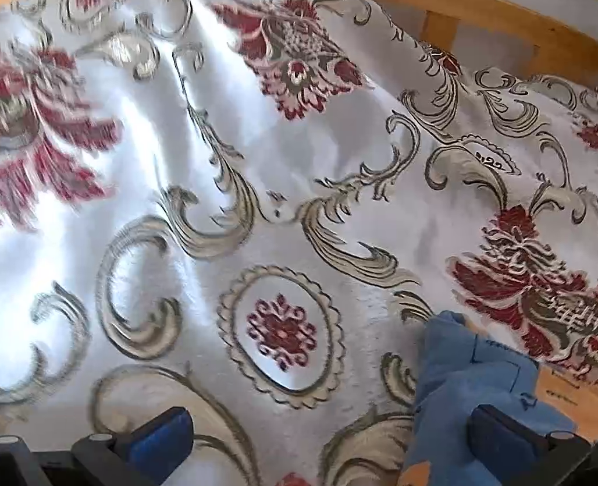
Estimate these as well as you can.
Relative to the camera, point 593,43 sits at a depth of 54.2cm.
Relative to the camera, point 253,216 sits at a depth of 26.8cm.
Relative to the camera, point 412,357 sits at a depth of 20.9cm.
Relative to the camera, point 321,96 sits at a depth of 33.5cm.
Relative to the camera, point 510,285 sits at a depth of 26.6cm.
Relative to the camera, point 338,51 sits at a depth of 38.6cm.
